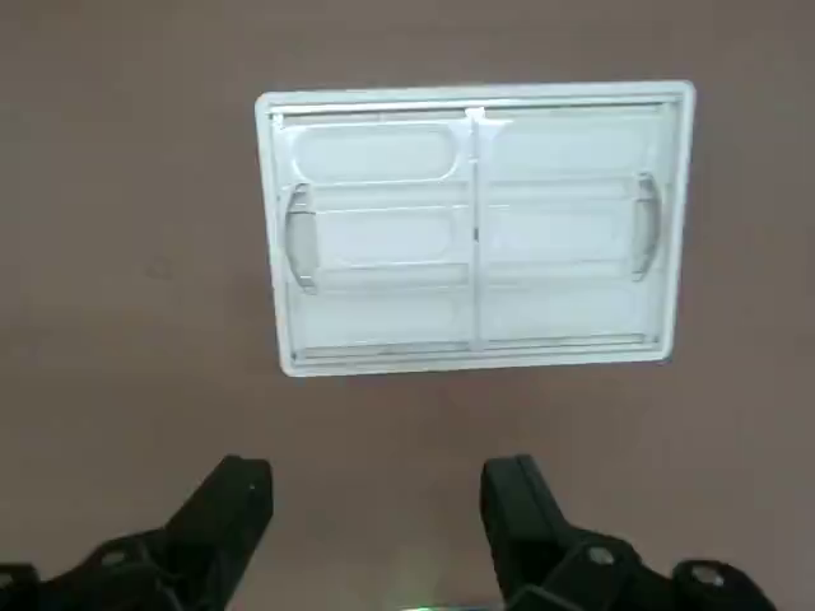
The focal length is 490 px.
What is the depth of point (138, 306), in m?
0.54
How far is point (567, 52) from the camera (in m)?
0.50
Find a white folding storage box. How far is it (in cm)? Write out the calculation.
Location: (456, 228)
Opposite edges: (268, 234), (681, 220)
Size in pixels = √((681 - 268)² + (234 - 220)²) = 413 px
Real size ≈ 41.8 cm
Distance from the camera = focal length · real size / size in pixels = 490 · 41.8 / 413 = 49.6 cm
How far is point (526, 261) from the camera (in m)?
0.51
